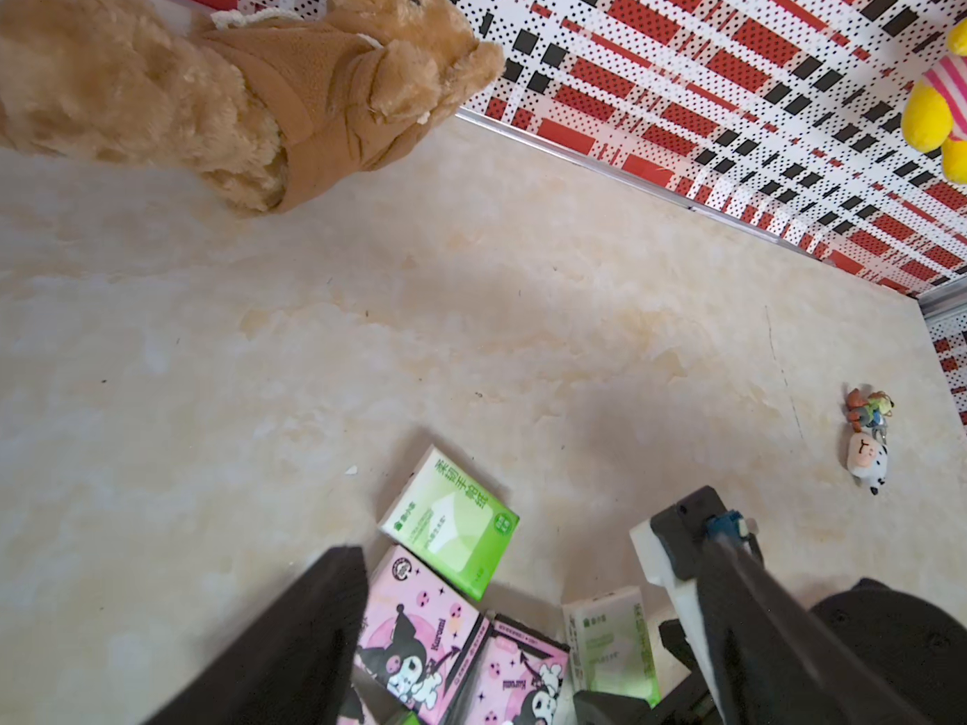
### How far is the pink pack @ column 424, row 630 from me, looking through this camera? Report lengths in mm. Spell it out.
Two hundred sixty millimetres.

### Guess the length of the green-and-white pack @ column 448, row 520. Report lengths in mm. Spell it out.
Seventy-three millimetres.

